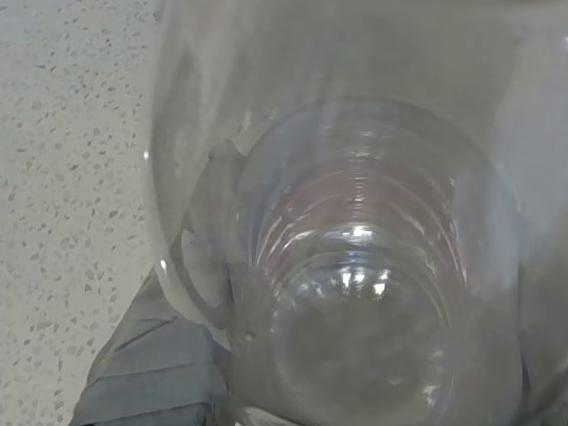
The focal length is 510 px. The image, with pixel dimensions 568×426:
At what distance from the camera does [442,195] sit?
176mm

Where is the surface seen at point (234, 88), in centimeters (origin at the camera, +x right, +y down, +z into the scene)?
(-1.9, -4.9, 20.1)

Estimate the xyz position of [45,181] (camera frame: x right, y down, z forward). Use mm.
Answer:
(-89, -12, 194)

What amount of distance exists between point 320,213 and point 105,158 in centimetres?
8.6

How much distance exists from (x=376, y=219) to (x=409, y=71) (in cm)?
7.0

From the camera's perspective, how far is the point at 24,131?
0.20m

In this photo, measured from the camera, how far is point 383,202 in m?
0.17

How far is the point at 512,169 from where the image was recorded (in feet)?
0.60

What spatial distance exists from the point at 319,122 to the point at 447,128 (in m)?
0.05

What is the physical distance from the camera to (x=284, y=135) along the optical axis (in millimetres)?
190

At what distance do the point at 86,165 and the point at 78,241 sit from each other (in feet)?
0.10

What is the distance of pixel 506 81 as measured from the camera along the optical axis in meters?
0.20

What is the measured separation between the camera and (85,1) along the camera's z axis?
0.710 ft

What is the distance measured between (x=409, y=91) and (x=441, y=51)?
24mm

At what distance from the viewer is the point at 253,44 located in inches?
8.13

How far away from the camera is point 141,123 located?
200mm

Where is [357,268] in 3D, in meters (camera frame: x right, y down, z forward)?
(0.024, 0.018, 0.163)

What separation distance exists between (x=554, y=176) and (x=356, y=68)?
0.283 ft
